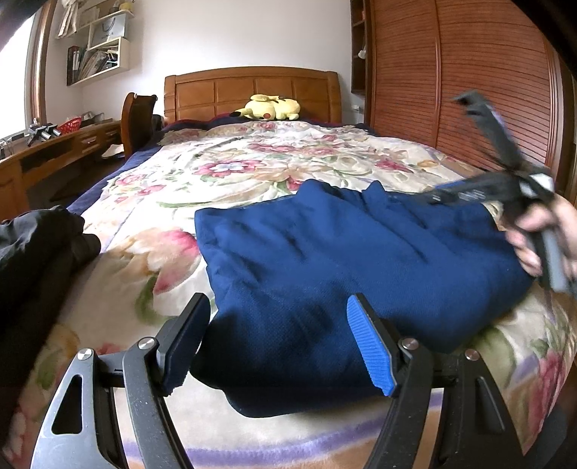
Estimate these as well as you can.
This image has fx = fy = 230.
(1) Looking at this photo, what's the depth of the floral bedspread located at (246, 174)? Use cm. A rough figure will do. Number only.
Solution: 57
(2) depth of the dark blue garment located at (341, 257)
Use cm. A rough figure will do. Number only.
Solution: 20
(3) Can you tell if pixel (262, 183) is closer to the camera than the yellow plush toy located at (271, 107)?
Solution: yes
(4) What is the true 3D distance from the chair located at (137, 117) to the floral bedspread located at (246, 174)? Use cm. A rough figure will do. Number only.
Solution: 91
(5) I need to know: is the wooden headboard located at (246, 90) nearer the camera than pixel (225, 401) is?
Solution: no
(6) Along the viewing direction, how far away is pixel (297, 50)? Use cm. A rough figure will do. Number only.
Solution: 151
